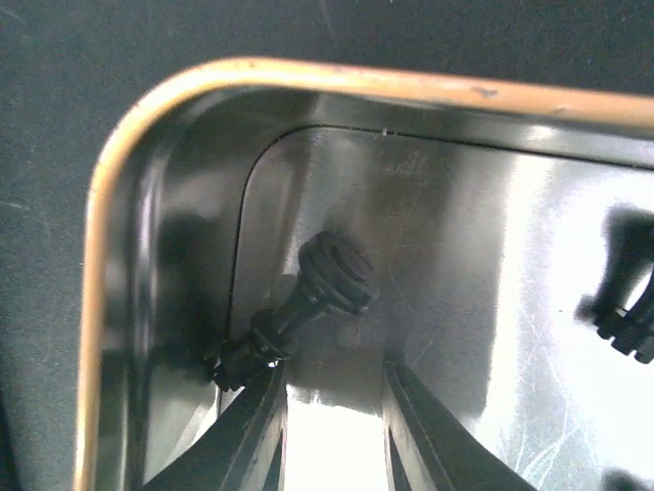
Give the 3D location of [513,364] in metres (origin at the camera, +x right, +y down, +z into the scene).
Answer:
(0.046, 0.028, 0.095)

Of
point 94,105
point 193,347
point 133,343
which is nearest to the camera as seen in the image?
point 133,343

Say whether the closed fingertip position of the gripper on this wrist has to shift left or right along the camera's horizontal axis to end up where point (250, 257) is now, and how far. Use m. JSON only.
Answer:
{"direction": "left", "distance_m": 0.021}

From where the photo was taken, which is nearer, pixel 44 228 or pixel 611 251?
pixel 611 251

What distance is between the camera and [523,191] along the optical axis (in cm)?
8.9

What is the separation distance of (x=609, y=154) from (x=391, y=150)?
0.145 ft

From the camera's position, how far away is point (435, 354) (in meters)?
0.098

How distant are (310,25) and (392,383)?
0.082 metres

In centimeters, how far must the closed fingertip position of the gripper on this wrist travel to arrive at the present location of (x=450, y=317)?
3.2

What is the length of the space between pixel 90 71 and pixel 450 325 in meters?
0.111

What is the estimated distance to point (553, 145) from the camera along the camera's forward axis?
0.268 ft

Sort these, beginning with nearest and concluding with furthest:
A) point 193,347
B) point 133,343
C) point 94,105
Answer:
point 133,343 < point 193,347 < point 94,105

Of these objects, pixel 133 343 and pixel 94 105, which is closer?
pixel 133 343

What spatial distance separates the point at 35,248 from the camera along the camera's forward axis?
0.371 ft

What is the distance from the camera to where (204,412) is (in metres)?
0.097

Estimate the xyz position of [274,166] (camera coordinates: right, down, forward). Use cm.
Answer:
(-1.2, -1.9, 9.6)

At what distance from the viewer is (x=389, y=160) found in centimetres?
9.2

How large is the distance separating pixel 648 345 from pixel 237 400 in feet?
0.264

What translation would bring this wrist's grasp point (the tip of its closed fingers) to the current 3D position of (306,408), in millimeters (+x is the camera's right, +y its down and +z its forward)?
(-7, 9, 9)

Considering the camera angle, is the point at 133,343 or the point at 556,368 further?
the point at 556,368

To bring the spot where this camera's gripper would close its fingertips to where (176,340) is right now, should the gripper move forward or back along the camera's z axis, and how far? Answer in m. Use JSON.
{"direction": "back", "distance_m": 0.022}

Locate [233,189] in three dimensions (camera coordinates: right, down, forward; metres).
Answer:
(-0.020, -0.013, 0.088)

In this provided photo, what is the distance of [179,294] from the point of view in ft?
0.233

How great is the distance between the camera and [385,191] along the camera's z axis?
0.304ft

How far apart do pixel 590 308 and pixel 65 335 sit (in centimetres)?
13.9

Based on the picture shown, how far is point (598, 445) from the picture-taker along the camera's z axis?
3.76 inches
